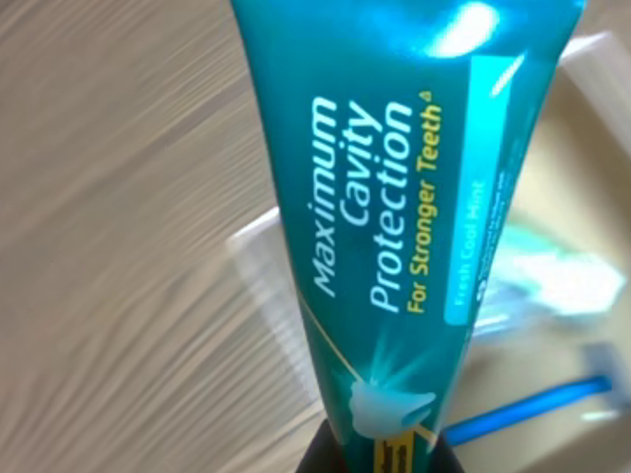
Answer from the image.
How far does the surface at (x=198, y=165) lie from the point of view of this shot (m)? Round it. Reply in plain English.
The distance from the camera to the surface at (x=198, y=165) comes out to 0.40 m.

Which of these is closer to the viewer: the surface at (x=493, y=403) or the surface at (x=113, y=104)? Reply in plain English.
Comparing how far the surface at (x=493, y=403) and the surface at (x=113, y=104) are from the camera, the nearer is the surface at (x=493, y=403).

Where along the depth axis is the surface at (x=579, y=428), counting from the camera (m)? Round it. Reply in plain English.
The camera is separated from the surface at (x=579, y=428) by 0.32 m.

